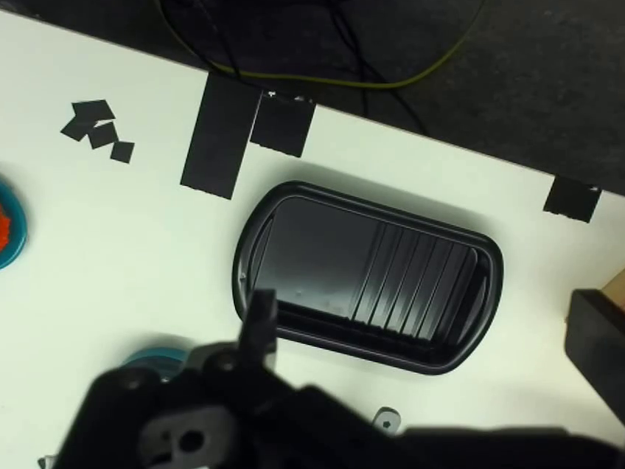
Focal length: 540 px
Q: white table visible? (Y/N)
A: Y
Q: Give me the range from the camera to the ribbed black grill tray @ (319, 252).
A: I'd estimate 21 in.
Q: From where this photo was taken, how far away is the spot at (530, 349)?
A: 23 in or so.
